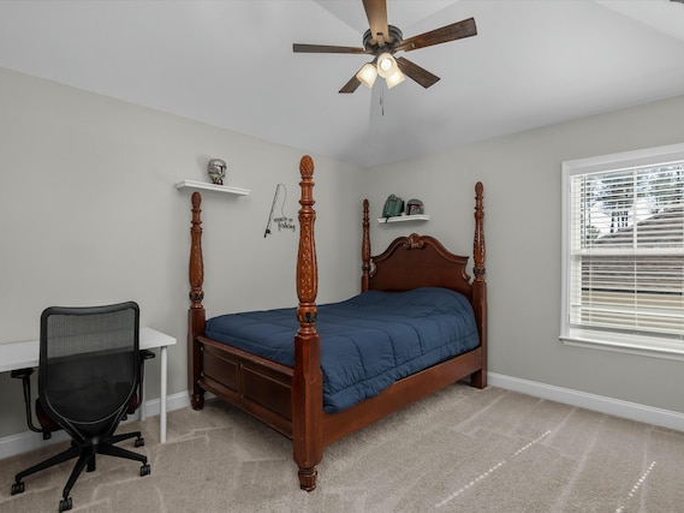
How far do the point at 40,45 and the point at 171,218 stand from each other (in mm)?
1382

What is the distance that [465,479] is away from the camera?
7.01 ft

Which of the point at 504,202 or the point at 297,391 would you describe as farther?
the point at 504,202

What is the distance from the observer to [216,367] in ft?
9.69

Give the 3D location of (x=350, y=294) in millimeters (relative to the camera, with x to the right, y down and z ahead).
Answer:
(110, 490, 4780)

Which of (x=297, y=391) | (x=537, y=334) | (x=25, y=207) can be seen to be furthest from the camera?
(x=537, y=334)

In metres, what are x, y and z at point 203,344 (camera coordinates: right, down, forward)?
(-1.14, 0.72, 3.11)

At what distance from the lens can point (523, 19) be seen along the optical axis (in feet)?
8.56

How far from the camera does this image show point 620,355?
3.00 m

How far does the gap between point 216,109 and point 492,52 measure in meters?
2.35

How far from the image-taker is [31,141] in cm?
258

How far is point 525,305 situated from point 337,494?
2468mm

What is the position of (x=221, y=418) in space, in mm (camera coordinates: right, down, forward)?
(-949, 1285, 2992)

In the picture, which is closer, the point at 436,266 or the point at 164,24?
the point at 164,24

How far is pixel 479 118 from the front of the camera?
11.8ft

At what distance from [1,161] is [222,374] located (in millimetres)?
2036

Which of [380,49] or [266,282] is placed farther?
[266,282]

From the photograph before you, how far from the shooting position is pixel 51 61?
8.40 ft

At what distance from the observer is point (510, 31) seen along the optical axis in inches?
107

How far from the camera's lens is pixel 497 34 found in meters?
2.78

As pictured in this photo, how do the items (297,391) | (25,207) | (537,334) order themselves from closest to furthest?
(297,391) → (25,207) → (537,334)

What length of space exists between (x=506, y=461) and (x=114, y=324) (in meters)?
2.45

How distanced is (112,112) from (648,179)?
4.19 meters
